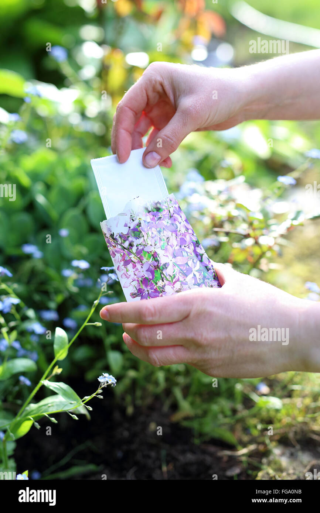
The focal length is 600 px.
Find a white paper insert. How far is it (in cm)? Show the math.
Location: (127, 181)
Endpoints: (97, 181), (164, 180)
Size in pixels = sqrt((164 - 97)**2 + (181 - 180)**2) = 67 px
Physical size ~ 5.8 cm
Distance from the camera = focal length * physical size / size in pixels = 600 * 5.8 / 67 = 51.9 cm
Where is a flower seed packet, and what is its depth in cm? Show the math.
Location: (148, 231)
Endpoints: (108, 156), (179, 291)
Size in pixels = sqrt((179 - 108)**2 + (291 - 156)**2) = 153 px
Physical size ~ 12.5 cm
Distance from the camera = focal length * physical size / size in pixels = 600 * 12.5 / 153 = 49.0 cm
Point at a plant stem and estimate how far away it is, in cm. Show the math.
Location: (56, 358)
Endpoints: (15, 419), (101, 290)
Size in pixels = sqrt((101 - 15)**2 + (419 - 290)**2) = 155 px
Physical size ~ 13.0 cm
Distance from the camera = focal length * physical size / size in pixels = 600 * 13.0 / 155 = 50.3 cm
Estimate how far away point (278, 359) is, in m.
0.482
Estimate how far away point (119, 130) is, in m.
0.556
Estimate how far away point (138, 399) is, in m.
0.660
